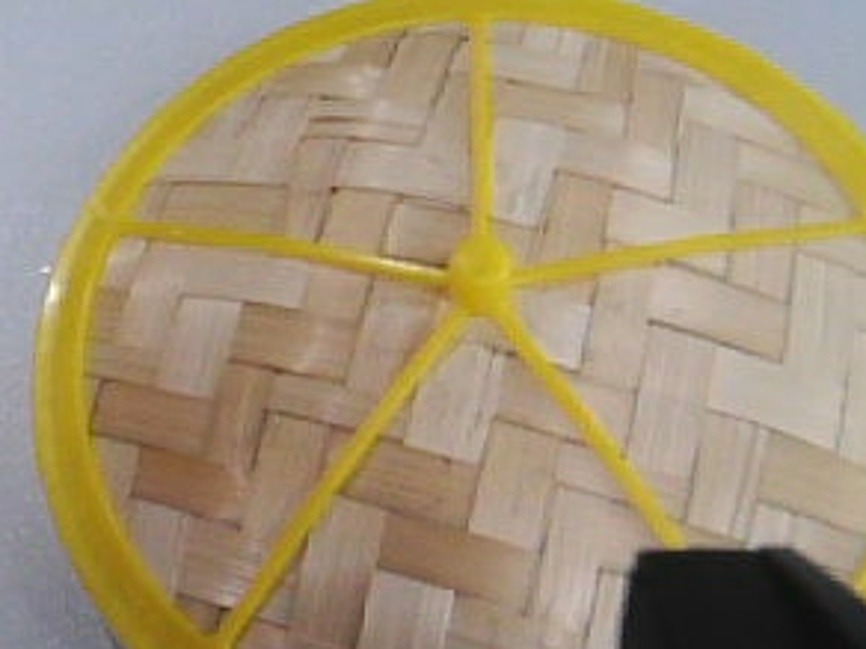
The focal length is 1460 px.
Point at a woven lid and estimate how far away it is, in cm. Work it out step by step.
Pixel: (487, 291)
Endpoints: (122, 635), (865, 141)
Size in the image = sqrt((865 - 122)**2 + (635 - 141)**2) = 892 px
Real size ~ 21.9 cm
Distance = focal length * real size / size in the image = 1460 * 21.9 / 892 = 35.8 cm
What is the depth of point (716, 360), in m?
0.328
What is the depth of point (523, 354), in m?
0.328
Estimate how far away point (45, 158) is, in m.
0.421
